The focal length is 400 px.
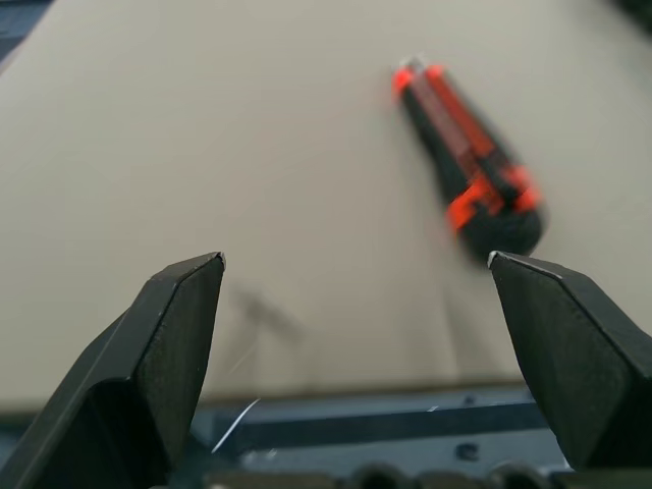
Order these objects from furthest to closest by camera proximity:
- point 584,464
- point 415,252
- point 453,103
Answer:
point 453,103 > point 415,252 > point 584,464

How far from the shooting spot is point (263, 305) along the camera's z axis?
0.14 meters

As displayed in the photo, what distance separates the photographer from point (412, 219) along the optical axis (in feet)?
0.53

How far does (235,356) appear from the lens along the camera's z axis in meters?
0.13

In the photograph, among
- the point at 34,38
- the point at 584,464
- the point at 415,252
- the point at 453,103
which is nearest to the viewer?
the point at 584,464

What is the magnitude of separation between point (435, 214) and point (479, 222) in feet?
0.06

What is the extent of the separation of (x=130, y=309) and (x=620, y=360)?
3.10 inches

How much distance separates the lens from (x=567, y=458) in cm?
7.1

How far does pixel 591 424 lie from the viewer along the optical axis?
0.213ft

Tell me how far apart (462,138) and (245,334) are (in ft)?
0.40

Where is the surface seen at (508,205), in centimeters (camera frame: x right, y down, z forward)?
(6.8, -1.6, 14.9)

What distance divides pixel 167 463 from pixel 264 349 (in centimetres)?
6.8

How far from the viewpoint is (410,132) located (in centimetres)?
19.1

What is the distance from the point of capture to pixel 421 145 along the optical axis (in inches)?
7.31

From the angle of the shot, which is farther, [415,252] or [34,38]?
[34,38]

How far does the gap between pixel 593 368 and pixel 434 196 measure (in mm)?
111

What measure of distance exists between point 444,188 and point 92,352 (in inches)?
5.63

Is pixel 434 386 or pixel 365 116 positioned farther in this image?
pixel 365 116

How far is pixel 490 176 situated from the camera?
6.06 inches

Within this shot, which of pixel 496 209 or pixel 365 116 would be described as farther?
pixel 365 116

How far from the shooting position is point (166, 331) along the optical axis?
67 millimetres

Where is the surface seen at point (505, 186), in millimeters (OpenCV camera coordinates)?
(67, -22, 149)

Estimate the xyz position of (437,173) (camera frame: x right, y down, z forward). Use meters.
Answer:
(0.049, -0.032, 0.175)
